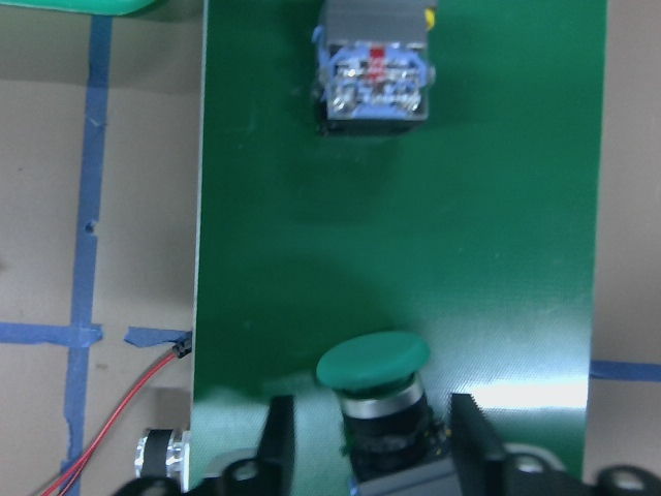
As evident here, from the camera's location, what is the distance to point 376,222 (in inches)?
6.82

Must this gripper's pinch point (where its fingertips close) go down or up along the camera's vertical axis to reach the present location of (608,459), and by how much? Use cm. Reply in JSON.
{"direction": "down", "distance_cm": 6.0}

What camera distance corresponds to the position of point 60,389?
0.781 feet

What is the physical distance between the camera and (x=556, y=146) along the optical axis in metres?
0.179

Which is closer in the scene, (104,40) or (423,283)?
(423,283)

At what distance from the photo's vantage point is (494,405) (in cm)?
17.8

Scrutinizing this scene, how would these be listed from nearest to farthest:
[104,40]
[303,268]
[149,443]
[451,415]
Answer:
1. [451,415]
2. [303,268]
3. [149,443]
4. [104,40]

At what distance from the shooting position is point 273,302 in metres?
0.170

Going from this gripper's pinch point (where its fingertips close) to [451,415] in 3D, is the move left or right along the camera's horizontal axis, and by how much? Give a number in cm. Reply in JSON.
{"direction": "right", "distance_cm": 2.5}

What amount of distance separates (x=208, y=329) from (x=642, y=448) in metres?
0.254

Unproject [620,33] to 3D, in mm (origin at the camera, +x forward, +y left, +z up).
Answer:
(257, -154, 115)

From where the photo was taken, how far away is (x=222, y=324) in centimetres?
16.8

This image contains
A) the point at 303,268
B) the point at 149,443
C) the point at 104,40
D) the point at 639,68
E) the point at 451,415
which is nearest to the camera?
the point at 451,415

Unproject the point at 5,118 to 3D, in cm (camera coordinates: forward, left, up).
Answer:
(23.2, 16.1, 6.3)

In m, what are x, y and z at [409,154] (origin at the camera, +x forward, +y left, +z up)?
(0.174, -0.027, 0.034)

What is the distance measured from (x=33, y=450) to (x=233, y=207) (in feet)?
0.583

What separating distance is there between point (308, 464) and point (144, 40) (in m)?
0.210

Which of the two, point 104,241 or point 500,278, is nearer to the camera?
point 500,278

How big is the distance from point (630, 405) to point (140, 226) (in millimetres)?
282

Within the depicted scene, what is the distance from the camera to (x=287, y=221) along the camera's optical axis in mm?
170

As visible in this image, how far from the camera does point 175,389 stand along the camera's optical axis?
243mm

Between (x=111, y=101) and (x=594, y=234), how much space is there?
22.7cm

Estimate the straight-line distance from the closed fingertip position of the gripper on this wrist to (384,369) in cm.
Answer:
1.8

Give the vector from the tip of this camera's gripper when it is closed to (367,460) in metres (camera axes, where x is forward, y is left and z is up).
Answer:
(0.001, 0.001, -0.014)

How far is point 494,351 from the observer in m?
0.178

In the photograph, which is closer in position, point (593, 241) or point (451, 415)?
point (451, 415)

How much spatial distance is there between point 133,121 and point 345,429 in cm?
17.8
